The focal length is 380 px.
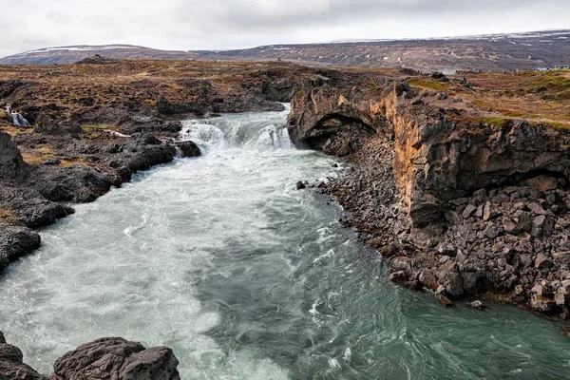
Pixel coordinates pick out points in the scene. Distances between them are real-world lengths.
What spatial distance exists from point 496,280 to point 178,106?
6146cm

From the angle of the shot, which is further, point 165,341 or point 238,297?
point 238,297

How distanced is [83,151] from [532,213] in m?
45.7

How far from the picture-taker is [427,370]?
16.0m

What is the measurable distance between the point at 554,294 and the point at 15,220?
112ft

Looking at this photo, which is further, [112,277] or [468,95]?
[468,95]

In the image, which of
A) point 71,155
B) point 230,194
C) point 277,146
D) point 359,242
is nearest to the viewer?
point 359,242

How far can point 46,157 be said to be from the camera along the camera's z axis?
41.7 m

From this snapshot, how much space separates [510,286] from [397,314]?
6012mm

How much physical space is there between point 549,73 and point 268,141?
4245 cm

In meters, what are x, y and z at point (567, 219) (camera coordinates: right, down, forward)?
(15.38, 1.63, 20.92)

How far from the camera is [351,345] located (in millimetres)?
17500

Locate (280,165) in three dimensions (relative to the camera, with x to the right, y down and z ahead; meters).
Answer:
(-0.52, -2.93, 46.53)

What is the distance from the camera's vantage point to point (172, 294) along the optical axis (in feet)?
70.1

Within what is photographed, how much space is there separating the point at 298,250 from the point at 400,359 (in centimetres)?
1097

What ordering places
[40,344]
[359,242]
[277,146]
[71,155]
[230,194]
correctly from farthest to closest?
[277,146] → [71,155] → [230,194] → [359,242] → [40,344]

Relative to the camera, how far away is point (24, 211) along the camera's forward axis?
29.4 m

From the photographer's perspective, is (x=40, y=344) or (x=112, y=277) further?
(x=112, y=277)

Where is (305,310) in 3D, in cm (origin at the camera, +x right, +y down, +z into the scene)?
(107, 630, 2014)

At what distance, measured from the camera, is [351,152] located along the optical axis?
155 ft

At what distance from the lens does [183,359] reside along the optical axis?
54.0 feet

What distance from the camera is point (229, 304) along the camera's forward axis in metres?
20.8

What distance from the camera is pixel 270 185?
129 ft
